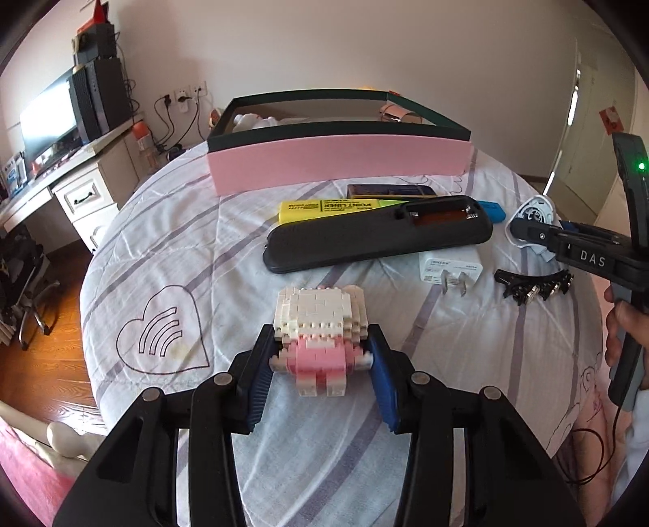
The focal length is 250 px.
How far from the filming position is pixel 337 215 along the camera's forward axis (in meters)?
0.161

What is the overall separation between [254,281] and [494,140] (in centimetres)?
228.4

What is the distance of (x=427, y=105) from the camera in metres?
1.245

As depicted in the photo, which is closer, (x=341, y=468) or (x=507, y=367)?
(x=341, y=468)

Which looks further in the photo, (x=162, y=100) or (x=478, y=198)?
(x=162, y=100)

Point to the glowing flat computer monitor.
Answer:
[49,118]

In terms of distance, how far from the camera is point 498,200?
216mm

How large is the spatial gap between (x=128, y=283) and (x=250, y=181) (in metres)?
0.140

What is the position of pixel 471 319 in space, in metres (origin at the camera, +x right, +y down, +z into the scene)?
(0.089, 0.031, 0.125)

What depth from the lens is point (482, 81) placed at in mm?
1116

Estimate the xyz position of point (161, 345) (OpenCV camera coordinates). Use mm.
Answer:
(-89, 45, 116)

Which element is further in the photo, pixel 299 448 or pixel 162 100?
pixel 162 100

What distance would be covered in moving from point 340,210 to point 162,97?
134.7 centimetres

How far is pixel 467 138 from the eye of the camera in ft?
0.723

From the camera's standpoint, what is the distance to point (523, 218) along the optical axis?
6.35 inches

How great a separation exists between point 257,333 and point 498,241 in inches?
7.82

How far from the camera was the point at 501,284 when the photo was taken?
14.1 centimetres

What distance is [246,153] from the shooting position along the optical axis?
0.197 m
